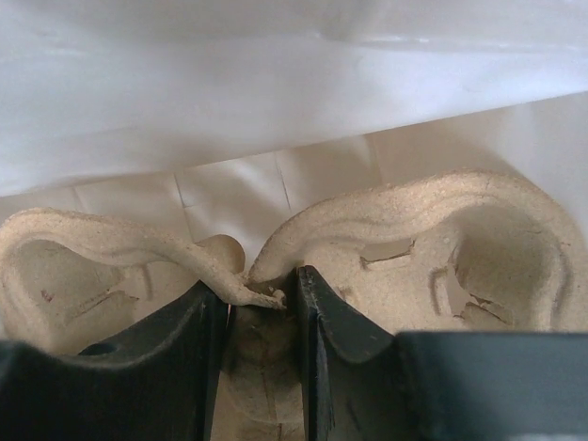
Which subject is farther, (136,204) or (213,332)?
(136,204)

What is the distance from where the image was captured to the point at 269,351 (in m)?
0.126

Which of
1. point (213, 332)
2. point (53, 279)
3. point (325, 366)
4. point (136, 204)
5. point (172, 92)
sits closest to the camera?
point (325, 366)

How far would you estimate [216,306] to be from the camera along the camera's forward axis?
119 millimetres

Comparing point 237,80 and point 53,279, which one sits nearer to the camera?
point 53,279

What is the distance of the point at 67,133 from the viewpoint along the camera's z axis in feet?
0.548

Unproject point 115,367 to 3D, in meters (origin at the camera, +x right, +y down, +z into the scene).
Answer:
(-0.022, 0.018, 0.049)

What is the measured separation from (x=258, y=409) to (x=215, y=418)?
1.7 centimetres

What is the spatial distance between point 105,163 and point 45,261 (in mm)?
54

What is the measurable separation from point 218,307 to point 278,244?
0.027 m

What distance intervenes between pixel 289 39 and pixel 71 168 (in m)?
0.107

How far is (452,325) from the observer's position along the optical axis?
0.155 meters

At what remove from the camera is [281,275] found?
13.2 centimetres

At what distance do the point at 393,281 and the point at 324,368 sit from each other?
84 mm

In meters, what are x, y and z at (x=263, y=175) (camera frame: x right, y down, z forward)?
(-0.014, -0.020, 0.182)

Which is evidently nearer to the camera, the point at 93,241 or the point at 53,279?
the point at 93,241

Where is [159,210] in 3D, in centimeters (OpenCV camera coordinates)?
(-6.1, -0.5, 18.4)

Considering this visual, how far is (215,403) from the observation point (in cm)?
13.4

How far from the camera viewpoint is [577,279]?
124mm

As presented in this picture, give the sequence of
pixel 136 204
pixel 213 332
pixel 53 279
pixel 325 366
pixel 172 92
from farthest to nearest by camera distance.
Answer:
pixel 136 204 → pixel 172 92 → pixel 53 279 → pixel 213 332 → pixel 325 366

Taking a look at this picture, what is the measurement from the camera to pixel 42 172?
173 mm

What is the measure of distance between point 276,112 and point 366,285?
3.13 inches

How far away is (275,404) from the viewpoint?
0.128m
